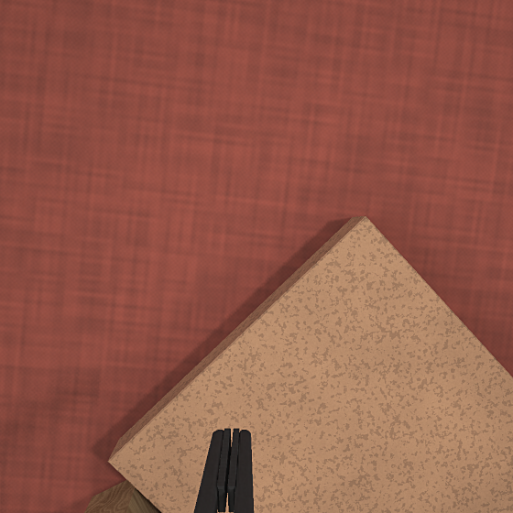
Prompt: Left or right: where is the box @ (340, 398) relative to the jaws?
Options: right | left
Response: right

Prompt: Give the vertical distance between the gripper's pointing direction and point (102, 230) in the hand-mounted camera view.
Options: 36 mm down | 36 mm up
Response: 36 mm up

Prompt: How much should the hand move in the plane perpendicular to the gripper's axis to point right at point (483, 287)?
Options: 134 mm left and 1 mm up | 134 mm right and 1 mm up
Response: 134 mm right and 1 mm up

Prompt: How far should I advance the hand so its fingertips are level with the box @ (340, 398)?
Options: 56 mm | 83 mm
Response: 83 mm

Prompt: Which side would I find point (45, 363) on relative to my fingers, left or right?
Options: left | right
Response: left

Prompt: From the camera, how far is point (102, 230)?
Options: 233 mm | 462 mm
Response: 233 mm

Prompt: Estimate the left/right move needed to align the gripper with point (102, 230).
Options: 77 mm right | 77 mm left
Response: 77 mm left

